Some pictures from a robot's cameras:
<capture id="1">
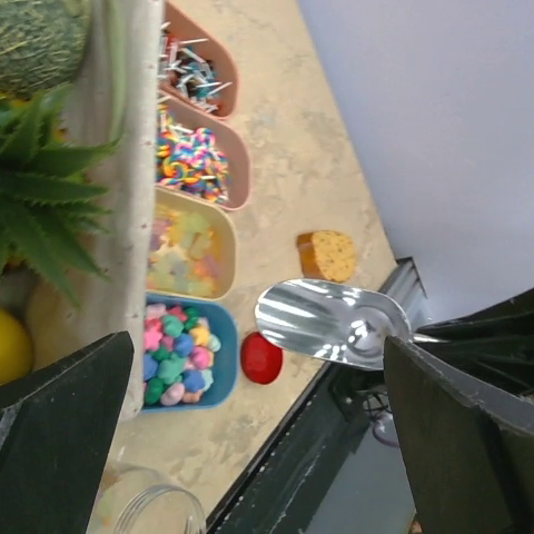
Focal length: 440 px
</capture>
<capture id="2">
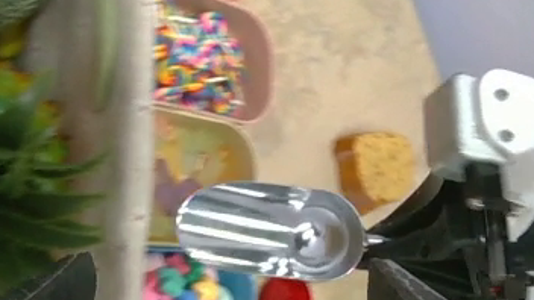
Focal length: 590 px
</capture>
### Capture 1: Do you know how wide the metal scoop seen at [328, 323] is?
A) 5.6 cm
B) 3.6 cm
A

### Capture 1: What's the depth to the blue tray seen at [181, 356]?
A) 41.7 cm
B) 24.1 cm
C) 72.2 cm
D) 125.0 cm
A

